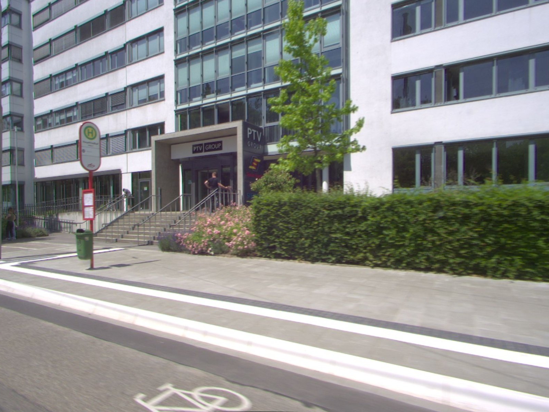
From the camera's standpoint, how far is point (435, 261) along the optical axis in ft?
24.6

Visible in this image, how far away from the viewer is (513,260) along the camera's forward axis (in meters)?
6.91

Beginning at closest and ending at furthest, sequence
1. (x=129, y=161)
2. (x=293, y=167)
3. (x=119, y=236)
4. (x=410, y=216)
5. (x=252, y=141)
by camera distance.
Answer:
(x=410, y=216) → (x=293, y=167) → (x=119, y=236) → (x=252, y=141) → (x=129, y=161)

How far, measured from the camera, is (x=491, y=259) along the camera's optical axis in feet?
23.2

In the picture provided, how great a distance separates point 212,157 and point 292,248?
1222 centimetres

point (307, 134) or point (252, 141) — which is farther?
point (252, 141)

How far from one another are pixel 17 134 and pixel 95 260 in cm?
2900

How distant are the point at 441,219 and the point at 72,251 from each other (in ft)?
38.5

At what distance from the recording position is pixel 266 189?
13937 millimetres

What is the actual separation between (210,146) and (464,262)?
1441cm

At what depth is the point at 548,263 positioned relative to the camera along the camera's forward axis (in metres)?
6.67

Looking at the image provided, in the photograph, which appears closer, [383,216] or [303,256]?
[383,216]

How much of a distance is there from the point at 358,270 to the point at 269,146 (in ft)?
37.2

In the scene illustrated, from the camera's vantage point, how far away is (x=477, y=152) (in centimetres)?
1694

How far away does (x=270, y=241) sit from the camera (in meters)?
9.53

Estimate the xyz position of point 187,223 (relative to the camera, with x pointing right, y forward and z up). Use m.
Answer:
(-3.90, 14.78, -0.75)

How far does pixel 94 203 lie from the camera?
26.4 feet

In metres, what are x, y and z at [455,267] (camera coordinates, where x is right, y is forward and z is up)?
(3.80, 7.33, -1.26)

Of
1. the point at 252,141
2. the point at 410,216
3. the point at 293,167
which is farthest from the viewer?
the point at 252,141

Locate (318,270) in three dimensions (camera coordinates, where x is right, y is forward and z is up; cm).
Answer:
(100, 788, -144)

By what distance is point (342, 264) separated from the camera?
861cm

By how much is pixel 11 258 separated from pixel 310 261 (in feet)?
29.9

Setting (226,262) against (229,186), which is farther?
(229,186)
